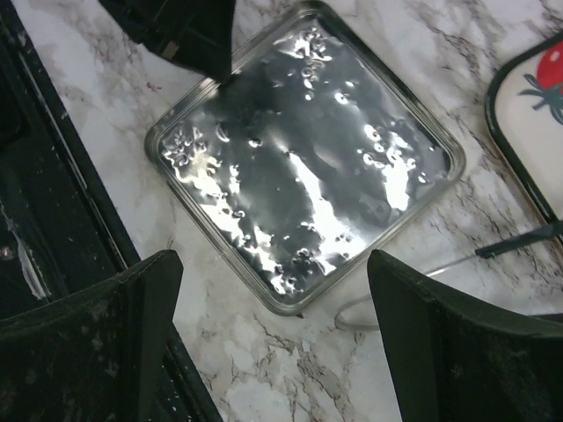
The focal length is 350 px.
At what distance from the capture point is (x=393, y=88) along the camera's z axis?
269mm

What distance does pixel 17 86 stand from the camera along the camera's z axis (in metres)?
0.300

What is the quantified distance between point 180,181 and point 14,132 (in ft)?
0.506

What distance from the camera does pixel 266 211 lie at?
0.270 metres

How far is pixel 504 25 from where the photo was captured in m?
0.266

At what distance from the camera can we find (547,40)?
0.245 metres

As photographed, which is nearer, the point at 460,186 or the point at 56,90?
the point at 460,186

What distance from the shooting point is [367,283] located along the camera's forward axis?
25.9 centimetres

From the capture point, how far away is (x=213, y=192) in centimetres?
27.5

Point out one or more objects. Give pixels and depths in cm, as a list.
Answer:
- square silver tray (303, 162): 27.0 cm
- white strawberry-print tray (532, 132): 25.3 cm
- thin dark stick (519, 240): 22.3 cm

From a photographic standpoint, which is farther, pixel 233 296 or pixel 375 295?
pixel 233 296

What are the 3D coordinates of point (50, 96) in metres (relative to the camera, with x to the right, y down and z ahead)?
(-0.204, -0.103, 0.297)

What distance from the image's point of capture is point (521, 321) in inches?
2.75

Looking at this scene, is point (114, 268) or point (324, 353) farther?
point (114, 268)

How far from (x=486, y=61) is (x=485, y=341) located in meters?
0.276

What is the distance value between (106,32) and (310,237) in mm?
250

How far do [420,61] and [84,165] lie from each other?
0.289 m

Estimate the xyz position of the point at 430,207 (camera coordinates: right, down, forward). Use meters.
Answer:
(0.110, -0.004, 0.259)
